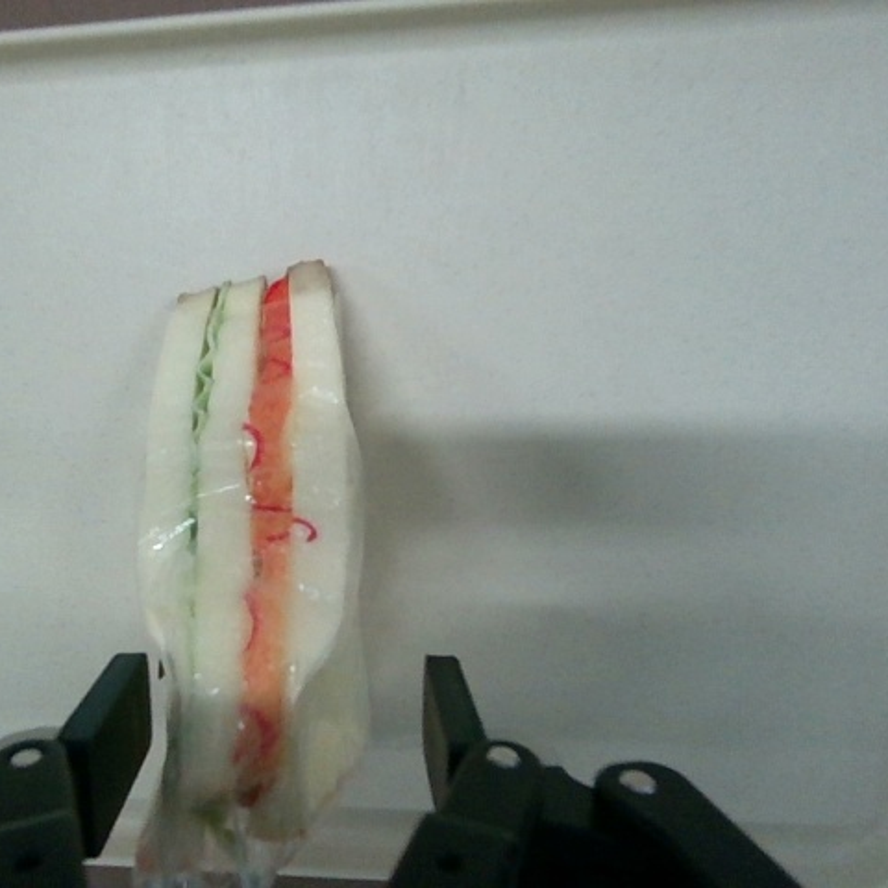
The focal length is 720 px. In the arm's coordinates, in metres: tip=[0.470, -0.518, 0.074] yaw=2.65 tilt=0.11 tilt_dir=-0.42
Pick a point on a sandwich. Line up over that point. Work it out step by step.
Sandwich: pixel (256, 557)
Going straight down, the gripper lands at: (290, 683)
Gap right in the picture ≈ -0.007 m
Gap up in the picture ≈ 0.030 m
Picture right, in the arm's axes = (cos(yaw), sin(yaw)) = (cos(2.65), sin(2.65)) = (-0.882, 0.472)
Picture up, in the arm's axes = (-sin(yaw), cos(yaw)) = (-0.472, -0.882)
Move = gap right * picture right + gap up * picture up = -0.007 * (-0.882, 0.472) + 0.030 * (-0.472, -0.882) = (-0.008, -0.030) m
New position = tip + move = (0.470, -0.518) + (-0.008, -0.030) = (0.462, -0.548) m
Distance to move = sqrt((-0.008)^2 + (-0.030)^2) = 0.031 m
Lined up to begin with (within 0.02 m)? 0.031 >= 0.02, so no
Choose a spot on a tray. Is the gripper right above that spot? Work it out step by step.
Tray: pixel (635, 278)
Going straight down, the gripper lands at: (290, 683)
Gap right in the picture ≈ 0.089 m
Gap up in the picture ≈ 0.093 m
Picture right, in the arm's axes = (cos(yaw), sin(yaw)) = (cos(2.65), sin(2.65)) = (-0.882, 0.472)
Picture up, in the arm's axes = (-sin(yaw), cos(yaw)) = (-0.472, -0.882)
Move = gap right * picture right + gap up * picture up = 0.089 * (-0.882, 0.472) + 0.093 * (-0.472, -0.882) = (-0.122, -0.040) m
New position = tip + move = (0.470, -0.518) + (-0.122, -0.040) = (0.348, -0.558) m
Distance to move = sqrt((-0.122)^2 + (-0.040)^2) = 0.128 m
Lined up (within 0.02 m)? 0.128 >= 0.02, so no
